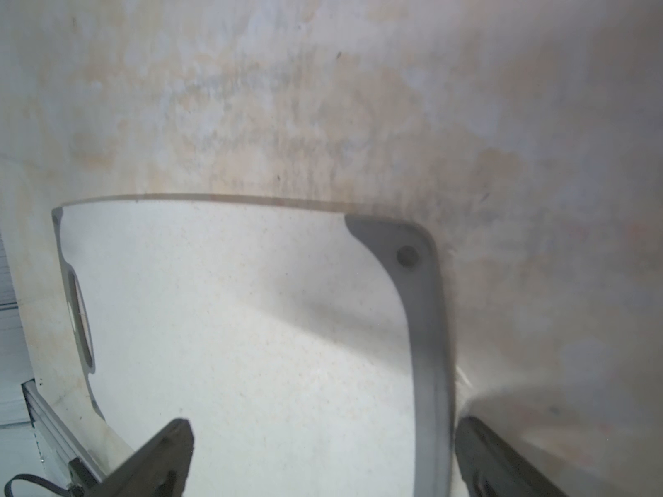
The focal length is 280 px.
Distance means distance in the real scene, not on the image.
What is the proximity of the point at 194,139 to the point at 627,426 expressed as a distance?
0.580 feet

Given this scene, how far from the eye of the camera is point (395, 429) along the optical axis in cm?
10.1

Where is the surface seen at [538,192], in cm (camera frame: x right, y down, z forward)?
(5.2, -1.3, 7.1)

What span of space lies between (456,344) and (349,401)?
1.89 inches

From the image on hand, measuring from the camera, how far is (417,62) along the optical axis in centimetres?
8.1

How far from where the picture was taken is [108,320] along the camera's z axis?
0.220 m

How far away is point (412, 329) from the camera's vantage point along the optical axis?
0.091 m

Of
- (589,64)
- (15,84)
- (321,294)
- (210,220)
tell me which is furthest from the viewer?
(15,84)

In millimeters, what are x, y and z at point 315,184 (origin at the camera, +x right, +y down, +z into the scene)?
(-6, -22, 104)

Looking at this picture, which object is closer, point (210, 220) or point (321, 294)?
point (321, 294)

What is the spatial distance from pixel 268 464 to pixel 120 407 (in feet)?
0.613

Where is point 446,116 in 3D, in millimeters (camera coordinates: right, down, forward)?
(32, -34, 79)

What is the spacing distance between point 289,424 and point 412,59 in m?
0.143

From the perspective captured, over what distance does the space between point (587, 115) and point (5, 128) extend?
0.447 m

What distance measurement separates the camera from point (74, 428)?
34.9 centimetres

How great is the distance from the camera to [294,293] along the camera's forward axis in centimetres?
11.5

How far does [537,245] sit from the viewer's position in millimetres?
74

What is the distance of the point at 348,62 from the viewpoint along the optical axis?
0.296 ft

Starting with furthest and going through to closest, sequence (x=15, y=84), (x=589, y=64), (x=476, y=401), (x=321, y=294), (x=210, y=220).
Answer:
(x=15, y=84) > (x=210, y=220) > (x=321, y=294) > (x=476, y=401) > (x=589, y=64)

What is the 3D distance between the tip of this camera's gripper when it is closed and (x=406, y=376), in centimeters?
3.0

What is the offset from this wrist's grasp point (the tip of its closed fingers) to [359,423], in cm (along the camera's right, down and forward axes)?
(1.3, 1.2, 1.5)

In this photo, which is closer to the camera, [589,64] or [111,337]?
[589,64]

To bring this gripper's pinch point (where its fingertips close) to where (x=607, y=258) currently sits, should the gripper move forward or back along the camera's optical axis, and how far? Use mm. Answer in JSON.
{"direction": "back", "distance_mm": 27}

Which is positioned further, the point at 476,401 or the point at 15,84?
the point at 15,84

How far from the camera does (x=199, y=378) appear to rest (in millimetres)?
162

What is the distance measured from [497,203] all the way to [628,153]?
26mm

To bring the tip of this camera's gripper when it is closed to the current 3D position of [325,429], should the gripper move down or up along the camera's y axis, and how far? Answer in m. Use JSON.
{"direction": "down", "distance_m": 0.020}
